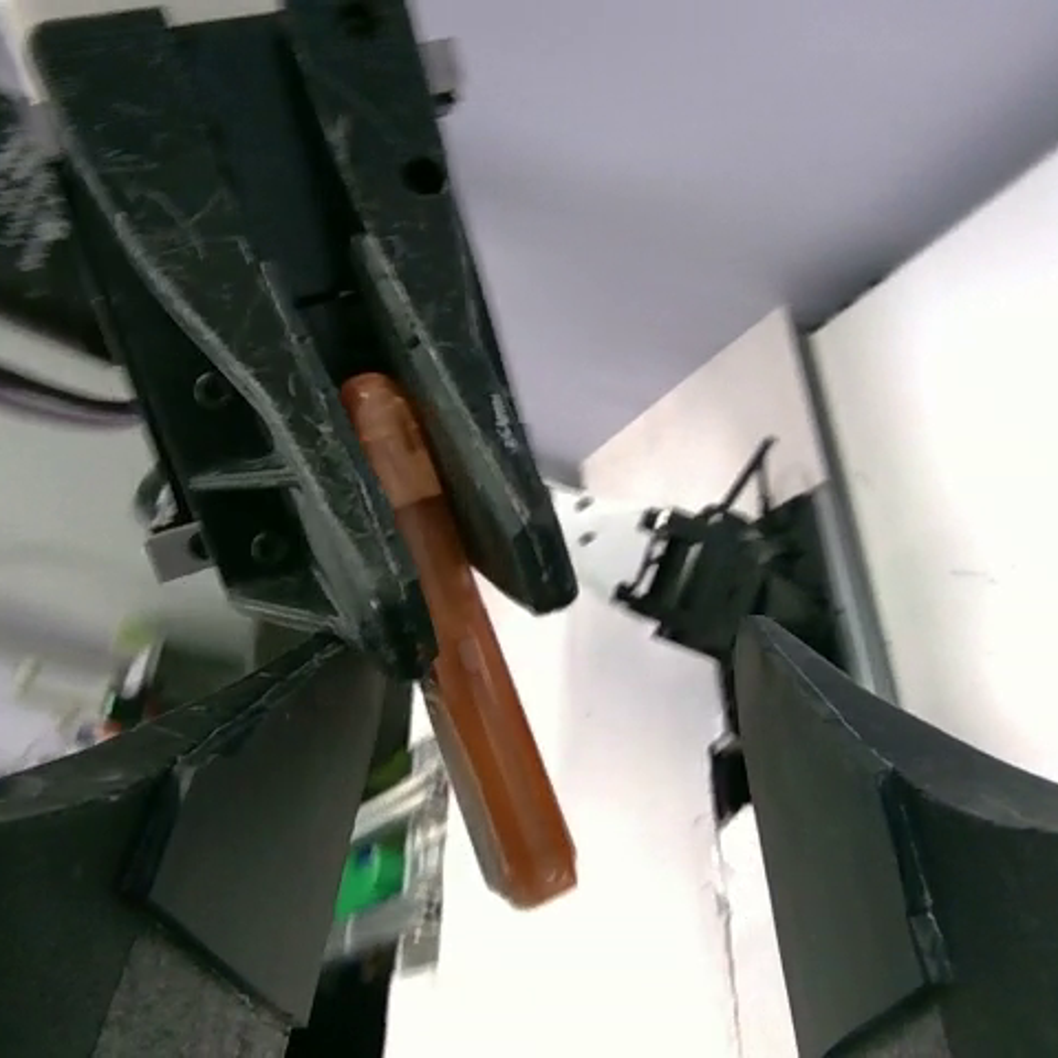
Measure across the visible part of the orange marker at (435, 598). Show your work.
Physical size: about 8.7 cm
Opposite edges: (358, 378), (543, 902)
Size in the image = sqrt((543 - 358)^2 + (902 - 378)^2) = 556 px
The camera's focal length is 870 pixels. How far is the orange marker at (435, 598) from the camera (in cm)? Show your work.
Depth = focal length * physical size / size in the image = 870 * 8.7 / 556 = 13.6 cm
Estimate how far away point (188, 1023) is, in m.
0.081
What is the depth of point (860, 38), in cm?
56.8
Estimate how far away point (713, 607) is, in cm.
50.7
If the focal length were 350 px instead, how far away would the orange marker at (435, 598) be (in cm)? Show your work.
Depth = focal length * physical size / size in the image = 350 * 8.7 / 556 = 5.5 cm
